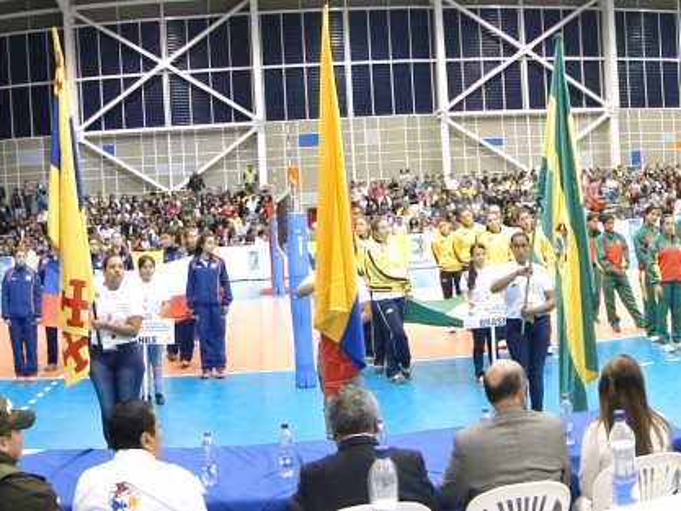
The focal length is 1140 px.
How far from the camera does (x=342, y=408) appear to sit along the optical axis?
4578 mm

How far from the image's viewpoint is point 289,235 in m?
17.1

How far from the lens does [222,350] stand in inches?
523

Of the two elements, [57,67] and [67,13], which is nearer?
[57,67]

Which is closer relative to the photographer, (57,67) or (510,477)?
(510,477)

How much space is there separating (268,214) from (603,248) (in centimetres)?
1770

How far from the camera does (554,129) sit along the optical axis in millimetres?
7600

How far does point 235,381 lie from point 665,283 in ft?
16.8

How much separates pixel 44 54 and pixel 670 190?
19921 mm

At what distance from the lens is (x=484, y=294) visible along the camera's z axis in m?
10.4

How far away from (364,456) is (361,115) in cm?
3297

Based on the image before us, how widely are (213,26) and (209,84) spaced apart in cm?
181

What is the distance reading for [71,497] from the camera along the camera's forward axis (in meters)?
5.34

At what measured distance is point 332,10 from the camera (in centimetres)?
3547

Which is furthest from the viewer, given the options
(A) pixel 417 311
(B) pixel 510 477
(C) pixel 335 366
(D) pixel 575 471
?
(A) pixel 417 311

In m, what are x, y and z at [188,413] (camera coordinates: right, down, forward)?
(-1.45, 1.51, 10.87)

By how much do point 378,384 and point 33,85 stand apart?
27691 mm

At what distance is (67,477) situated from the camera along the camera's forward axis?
5.59 m

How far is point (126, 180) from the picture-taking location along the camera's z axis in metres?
37.2

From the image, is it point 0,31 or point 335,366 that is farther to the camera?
point 0,31

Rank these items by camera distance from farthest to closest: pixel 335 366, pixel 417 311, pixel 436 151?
pixel 436 151 → pixel 417 311 → pixel 335 366

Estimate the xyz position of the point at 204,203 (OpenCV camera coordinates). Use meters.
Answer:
(-4.01, -1.55, 33.79)

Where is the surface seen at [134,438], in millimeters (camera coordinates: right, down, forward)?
(-812, 722, 4504)
